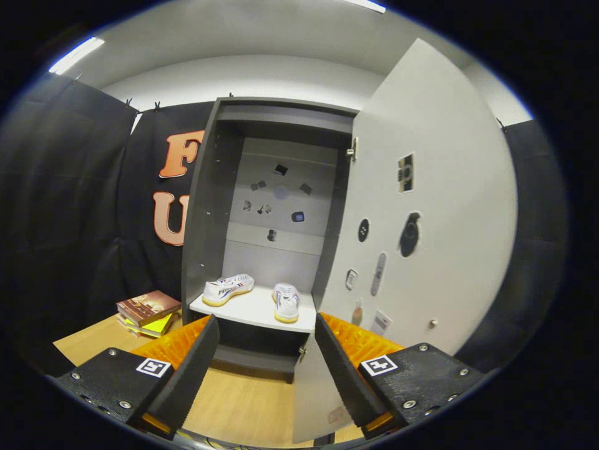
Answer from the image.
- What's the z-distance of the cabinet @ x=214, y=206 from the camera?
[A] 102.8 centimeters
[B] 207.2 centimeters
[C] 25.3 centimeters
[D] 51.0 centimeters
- [D] 51.0 centimeters
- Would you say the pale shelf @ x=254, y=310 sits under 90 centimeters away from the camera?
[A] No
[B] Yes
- [B] Yes
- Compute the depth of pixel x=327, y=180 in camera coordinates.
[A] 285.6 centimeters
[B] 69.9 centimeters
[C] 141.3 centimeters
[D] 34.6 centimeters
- [B] 69.9 centimeters
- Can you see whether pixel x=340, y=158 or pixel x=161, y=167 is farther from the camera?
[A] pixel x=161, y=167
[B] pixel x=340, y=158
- [A] pixel x=161, y=167
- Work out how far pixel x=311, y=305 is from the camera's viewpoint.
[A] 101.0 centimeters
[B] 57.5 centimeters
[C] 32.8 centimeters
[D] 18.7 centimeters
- [B] 57.5 centimeters
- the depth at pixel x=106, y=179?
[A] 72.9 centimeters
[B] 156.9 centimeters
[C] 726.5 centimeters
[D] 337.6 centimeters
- [A] 72.9 centimeters
